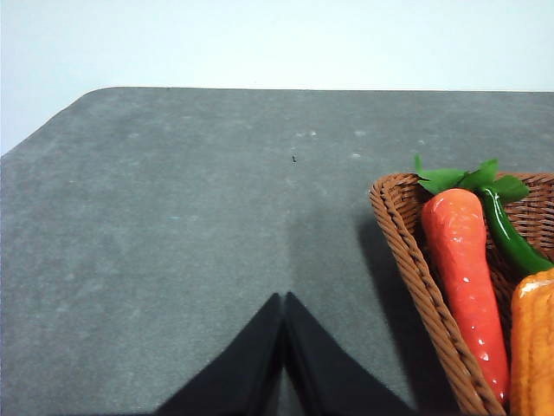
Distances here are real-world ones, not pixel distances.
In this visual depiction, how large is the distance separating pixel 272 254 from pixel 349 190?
13.5 cm

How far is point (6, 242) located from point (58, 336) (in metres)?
0.13

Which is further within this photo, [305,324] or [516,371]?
[516,371]

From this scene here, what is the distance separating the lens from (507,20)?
26.66 inches

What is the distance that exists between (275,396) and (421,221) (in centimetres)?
22.1

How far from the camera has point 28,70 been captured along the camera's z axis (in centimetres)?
69.5

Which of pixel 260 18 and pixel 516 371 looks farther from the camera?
pixel 260 18

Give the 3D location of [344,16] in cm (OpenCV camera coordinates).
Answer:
(9.4, -32.2, 66.5)

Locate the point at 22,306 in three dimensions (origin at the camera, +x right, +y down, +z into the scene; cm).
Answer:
(-18.8, 7.0, 27.9)

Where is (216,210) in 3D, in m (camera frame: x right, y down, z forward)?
(-0.071, 0.003, 0.388)

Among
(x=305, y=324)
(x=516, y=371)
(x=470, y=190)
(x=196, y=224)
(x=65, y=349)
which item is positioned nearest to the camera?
(x=305, y=324)

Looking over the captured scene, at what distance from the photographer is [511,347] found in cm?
21.8

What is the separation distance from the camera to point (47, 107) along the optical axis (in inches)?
28.75

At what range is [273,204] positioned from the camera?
0.40 metres

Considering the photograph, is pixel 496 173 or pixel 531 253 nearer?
pixel 531 253

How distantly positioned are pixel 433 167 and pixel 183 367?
1.190 ft

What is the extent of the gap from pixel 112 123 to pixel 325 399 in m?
0.59

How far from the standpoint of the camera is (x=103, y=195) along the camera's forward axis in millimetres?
404

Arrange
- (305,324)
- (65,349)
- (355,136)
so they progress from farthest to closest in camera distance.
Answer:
(355,136), (65,349), (305,324)

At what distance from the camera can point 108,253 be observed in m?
0.33

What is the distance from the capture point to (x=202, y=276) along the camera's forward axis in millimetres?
309

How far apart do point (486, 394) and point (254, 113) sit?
1.749 feet

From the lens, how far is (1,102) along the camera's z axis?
2.367 feet
